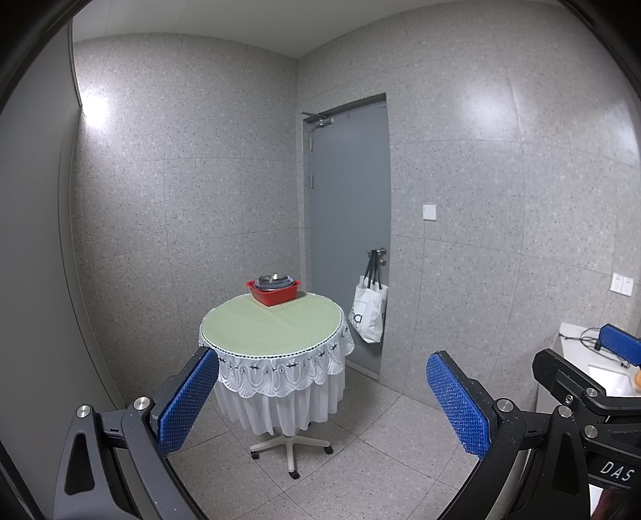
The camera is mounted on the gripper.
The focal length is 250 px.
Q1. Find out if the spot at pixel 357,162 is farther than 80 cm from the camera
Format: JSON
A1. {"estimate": true}

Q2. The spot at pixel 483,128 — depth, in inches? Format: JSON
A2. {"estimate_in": 26.6}

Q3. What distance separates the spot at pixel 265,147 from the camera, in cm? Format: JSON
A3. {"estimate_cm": 131.2}

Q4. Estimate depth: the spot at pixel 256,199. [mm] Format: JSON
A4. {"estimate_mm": 1364}

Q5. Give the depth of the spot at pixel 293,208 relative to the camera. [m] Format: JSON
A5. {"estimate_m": 1.567}

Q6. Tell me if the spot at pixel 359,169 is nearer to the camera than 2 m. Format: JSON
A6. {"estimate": true}

